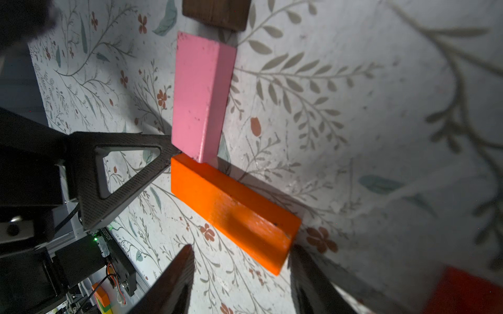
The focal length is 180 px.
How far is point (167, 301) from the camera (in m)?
0.063
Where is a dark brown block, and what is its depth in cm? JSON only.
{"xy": [222, 13], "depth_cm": 7.3}
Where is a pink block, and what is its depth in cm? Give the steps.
Pixel: (205, 58)
Endpoints: (186, 154), (207, 39)
Size in the image = √((207 − 186)² + (154 − 39)²) = 117 px
True size ≈ 5.9 cm
Depth = focal length × true size ÷ size in the image = 180 × 5.9 ÷ 117 = 9.1 cm
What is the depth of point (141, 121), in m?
0.160
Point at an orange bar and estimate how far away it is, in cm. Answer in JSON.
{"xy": [259, 226], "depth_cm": 8.8}
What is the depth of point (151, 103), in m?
0.143
